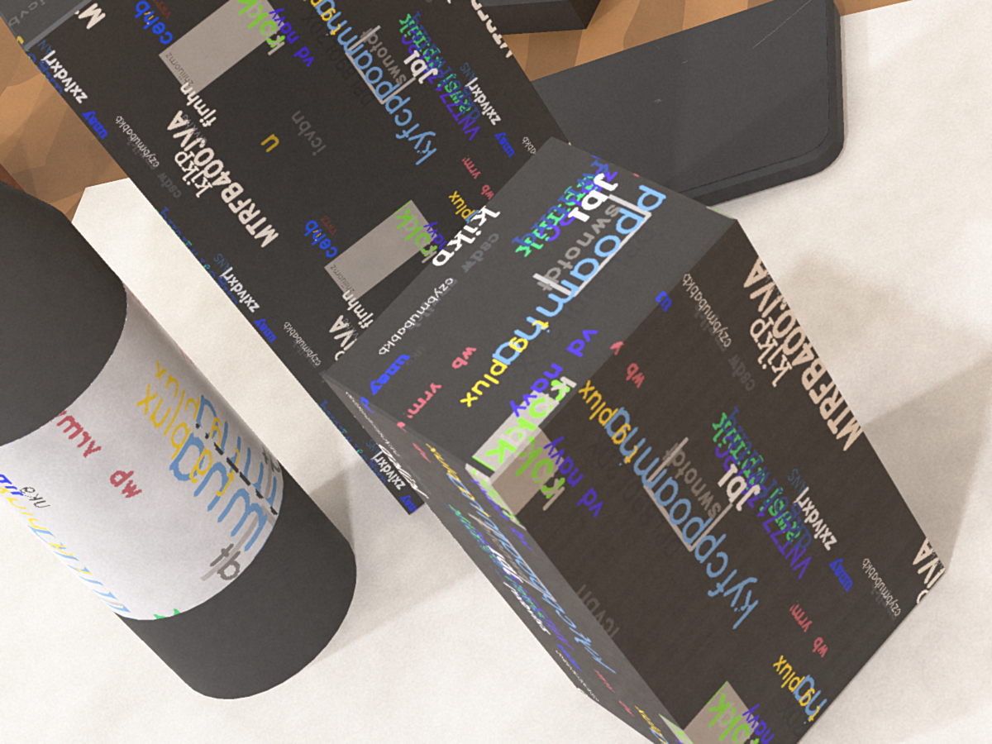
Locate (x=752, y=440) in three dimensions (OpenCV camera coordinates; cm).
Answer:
(5.5, 1.5, 51.8)

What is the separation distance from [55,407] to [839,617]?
0.628ft

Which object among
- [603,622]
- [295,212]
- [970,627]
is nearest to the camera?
[603,622]

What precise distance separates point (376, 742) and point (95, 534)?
0.09 meters

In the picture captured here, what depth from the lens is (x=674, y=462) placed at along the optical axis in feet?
1.66

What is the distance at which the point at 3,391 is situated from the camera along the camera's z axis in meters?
0.57

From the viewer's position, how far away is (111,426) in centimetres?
59.0

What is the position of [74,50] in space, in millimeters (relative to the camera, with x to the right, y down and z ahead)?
(-97, -74, 558)

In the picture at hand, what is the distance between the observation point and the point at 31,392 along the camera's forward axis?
1.884 ft

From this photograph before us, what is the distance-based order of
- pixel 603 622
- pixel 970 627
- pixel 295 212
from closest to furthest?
pixel 603 622, pixel 970 627, pixel 295 212

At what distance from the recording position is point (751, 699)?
54.8 centimetres

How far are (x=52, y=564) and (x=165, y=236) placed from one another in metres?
0.13

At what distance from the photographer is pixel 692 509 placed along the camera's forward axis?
20.23 inches

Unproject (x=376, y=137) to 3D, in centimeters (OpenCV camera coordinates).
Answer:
(-3.0, -5.8, 60.5)

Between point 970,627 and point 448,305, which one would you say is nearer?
point 448,305

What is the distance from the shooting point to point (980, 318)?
0.62m

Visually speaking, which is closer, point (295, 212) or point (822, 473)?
point (822, 473)

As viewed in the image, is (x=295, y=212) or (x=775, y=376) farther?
(x=295, y=212)

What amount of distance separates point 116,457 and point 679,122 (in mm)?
211

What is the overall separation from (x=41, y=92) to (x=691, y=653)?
1.547 ft

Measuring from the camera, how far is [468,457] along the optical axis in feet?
1.58

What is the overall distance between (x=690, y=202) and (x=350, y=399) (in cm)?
8.4

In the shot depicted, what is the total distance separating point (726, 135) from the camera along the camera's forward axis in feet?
2.30
